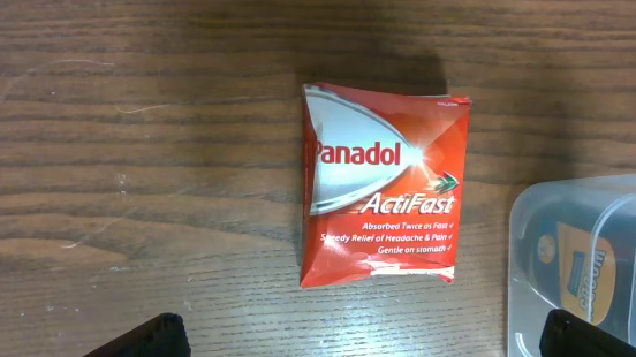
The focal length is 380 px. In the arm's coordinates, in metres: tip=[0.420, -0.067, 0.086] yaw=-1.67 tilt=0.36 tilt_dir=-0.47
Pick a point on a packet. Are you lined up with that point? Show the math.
Packet: at (381, 187)
Going straight down, the gripper lands at: (332, 263)
Offset right in the picture ≈ 0.019 m
Offset up in the picture ≈ 0.032 m
Picture right, in the arm's axes = (cos(yaw), sin(yaw)) = (cos(-1.67), sin(-1.67)) = (-0.099, -0.995)
Picture up, in the arm's axes = (-sin(yaw), cos(yaw)) = (0.995, -0.099)
Move = offset right × picture right + offset up × picture up = 0.019 × (-0.099, -0.995) + 0.032 × (0.995, -0.099) = (0.030, -0.022) m
Goal = tip + move = (0.420, -0.067) + (0.030, -0.022) = (0.450, -0.089) m
Length of the move = √(0.030² + (-0.022)²) = 0.037 m
Lined up (within 0.02 m)? 0.037 ≥ 0.02, so no
